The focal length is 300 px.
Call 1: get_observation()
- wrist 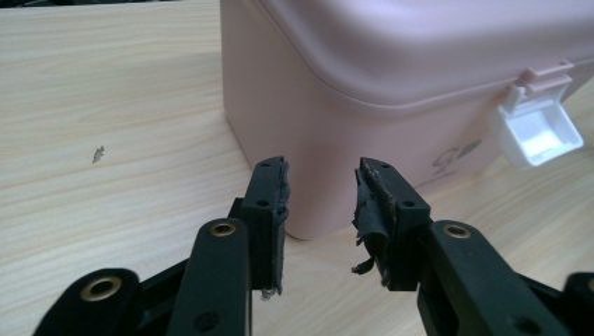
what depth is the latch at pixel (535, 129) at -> 14.7 cm
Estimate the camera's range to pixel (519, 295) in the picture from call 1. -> 5.2 cm
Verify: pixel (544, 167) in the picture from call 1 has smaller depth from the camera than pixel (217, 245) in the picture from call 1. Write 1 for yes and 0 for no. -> 0
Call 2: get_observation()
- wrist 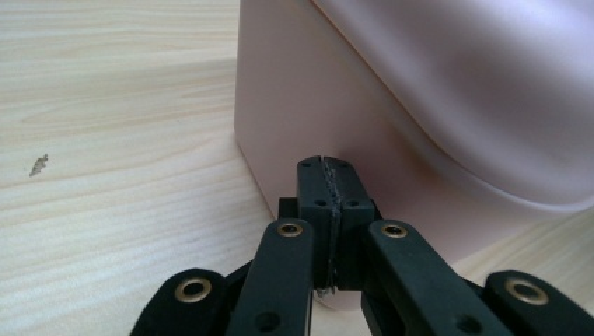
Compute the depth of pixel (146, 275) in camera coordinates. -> 15.3 cm
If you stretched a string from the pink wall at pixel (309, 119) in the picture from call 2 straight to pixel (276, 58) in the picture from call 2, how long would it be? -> 3.0 cm
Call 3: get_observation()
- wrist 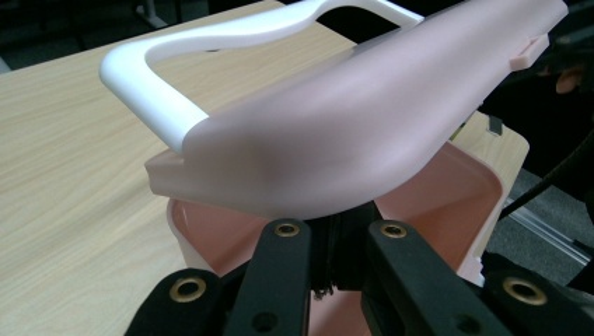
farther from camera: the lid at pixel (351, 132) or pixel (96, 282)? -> Pixel (96, 282)
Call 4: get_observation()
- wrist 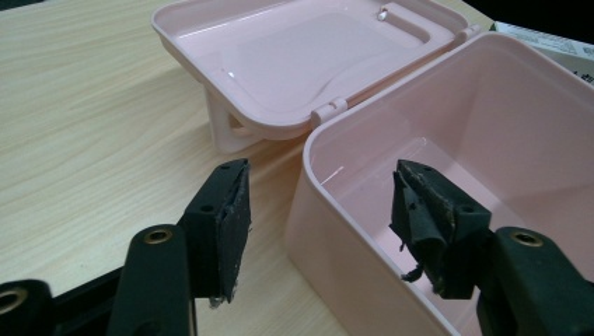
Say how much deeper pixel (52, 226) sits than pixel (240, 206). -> 14.0 cm
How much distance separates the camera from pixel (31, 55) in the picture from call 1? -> 26.4 cm
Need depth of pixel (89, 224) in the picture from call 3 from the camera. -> 29.1 cm
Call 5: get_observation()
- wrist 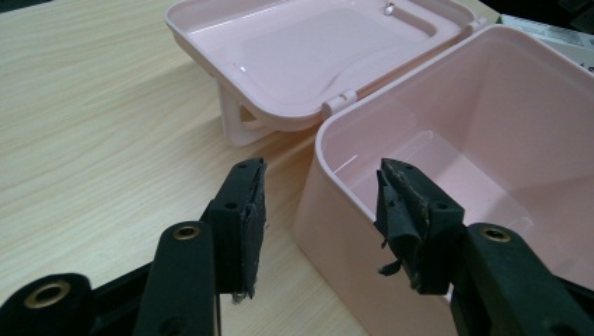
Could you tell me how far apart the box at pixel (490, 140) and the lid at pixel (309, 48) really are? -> 19.5 cm
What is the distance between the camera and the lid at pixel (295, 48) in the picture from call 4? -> 24.2 cm
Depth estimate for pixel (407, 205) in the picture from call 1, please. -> 7.8 cm
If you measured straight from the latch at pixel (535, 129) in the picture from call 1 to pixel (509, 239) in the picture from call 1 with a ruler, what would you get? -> 12.8 cm
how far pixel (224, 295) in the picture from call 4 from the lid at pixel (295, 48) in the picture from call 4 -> 21.0 cm
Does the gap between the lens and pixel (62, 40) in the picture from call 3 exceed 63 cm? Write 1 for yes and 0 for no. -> 1
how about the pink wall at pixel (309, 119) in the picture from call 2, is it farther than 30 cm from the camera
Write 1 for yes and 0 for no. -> 0
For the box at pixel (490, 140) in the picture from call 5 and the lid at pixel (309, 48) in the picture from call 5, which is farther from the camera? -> The box
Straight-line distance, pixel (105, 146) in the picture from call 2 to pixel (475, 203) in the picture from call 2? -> 20.5 cm
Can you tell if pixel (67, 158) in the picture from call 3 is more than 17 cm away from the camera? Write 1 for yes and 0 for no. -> 1
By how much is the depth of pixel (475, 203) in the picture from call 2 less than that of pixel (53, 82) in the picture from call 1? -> 17.9 cm
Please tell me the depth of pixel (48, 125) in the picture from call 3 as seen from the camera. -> 35.9 cm
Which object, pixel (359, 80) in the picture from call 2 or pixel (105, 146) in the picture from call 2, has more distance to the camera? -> Pixel (105, 146) in the picture from call 2
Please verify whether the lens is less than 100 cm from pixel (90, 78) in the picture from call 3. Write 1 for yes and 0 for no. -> 1
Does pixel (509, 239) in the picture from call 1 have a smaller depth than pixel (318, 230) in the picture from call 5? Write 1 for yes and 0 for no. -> 0
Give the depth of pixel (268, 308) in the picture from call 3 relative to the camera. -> 5.1 cm
